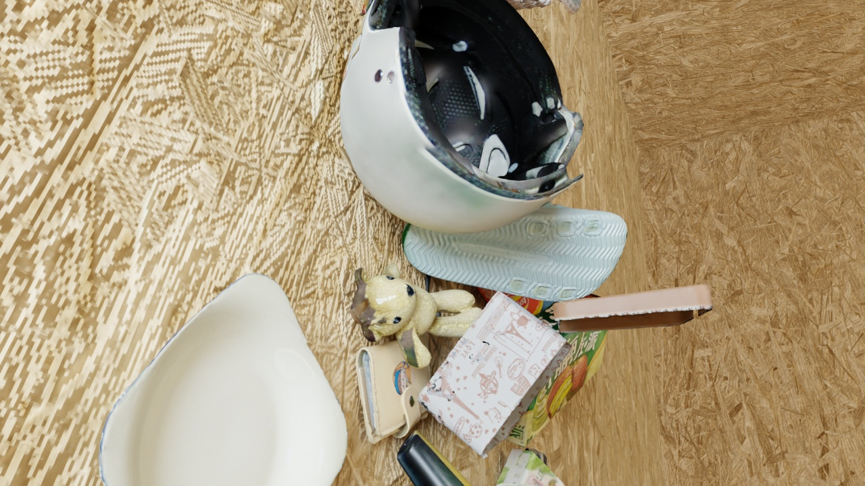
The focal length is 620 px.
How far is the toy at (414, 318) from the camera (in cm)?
56.7
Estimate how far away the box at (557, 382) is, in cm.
60.9
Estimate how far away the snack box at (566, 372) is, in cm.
81.8
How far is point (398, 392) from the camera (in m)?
0.56
